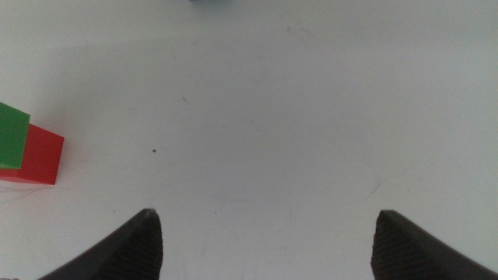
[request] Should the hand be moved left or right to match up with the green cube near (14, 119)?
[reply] In this image, the green cube near (14, 119) sits on the gripper's left.
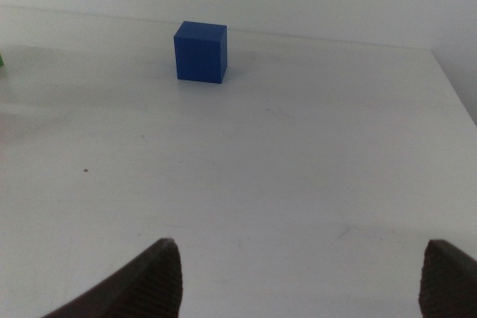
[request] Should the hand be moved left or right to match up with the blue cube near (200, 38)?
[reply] In this image, the blue cube near (200, 38) sits on the gripper's left.
